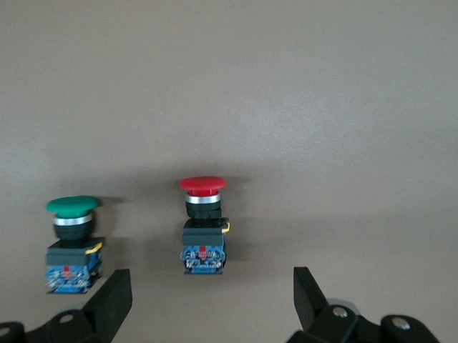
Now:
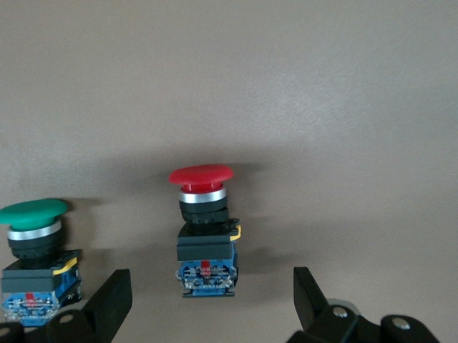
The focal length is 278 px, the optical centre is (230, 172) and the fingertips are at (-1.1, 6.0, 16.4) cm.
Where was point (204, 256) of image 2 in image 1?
[202, 242]
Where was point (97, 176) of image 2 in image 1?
[121, 181]
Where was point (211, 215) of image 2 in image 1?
[209, 213]
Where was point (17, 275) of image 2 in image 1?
[58, 252]
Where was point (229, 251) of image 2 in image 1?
[220, 240]
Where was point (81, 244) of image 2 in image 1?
[105, 233]
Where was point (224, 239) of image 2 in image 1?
[217, 231]
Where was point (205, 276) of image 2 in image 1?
[202, 258]
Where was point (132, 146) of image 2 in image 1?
[150, 159]
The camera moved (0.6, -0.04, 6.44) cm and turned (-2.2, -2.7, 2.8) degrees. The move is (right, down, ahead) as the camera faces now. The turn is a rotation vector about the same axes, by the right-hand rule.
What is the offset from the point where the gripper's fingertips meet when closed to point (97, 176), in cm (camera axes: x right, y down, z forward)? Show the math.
Match in image 1: (121, 181)
Lens distortion: small
Corrected for the turn = (121, 181) rotated by (2.2, 2.7, -2.8) degrees = (136, 175)
Shift in x = 136 - 97 = 39 px
Pixels from centre = 136 - 230 = -94 px
Depth = (focal length · move right - pixels from centre · move ahead) / shift = (278 · 0.6 - (-94) · 6.44) / 39 = (166.8 - (-605.36)) / 39 = 772.16 / 39 = 19.8 cm
Right of the camera = (x - centre x) · depth / focal length = (97 - 230) · 19.8 / 278 = -9.5 cm
Down from the camera = (y - centre y) · depth / focal length = (176 - 172) · 19.8 / 278 = 0.3 cm
Offset = (right, down, depth) - fingertips = (-9.5, 0.3, 19.8) - (-1.1, 6.0, 16.4) = (-8.4, -5.7, 3.4) cm
Would the fingertips close on that exact spot? no
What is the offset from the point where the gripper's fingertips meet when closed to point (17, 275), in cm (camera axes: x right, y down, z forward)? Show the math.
Match in image 1: (58, 252)
Lens distortion: small
Corrected for the turn = (58, 252) rotated by (2.2, 2.7, -2.8) degrees = (81, 246)
Shift in x = 81 - 17 = 64 px
Pixels from centre = 81 - 230 = -149 px
Depth = (focal length · move right - pixels from centre · move ahead) / shift = (278 · 0.6 - (-149) · 6.44) / 64 = (166.8 - (-959.56)) / 64 = 1126.36 / 64 = 17.6 cm
Right of the camera ≈ -13.7 cm
Down from the camera ≈ 6.6 cm
Offset = (right, down, depth) - fingertips = (-13.7, 6.6, 17.6) - (-1.1, 6.0, 16.4) = (-12.6, 0.6, 1.2) cm
Would the fingertips close on that exact spot? no
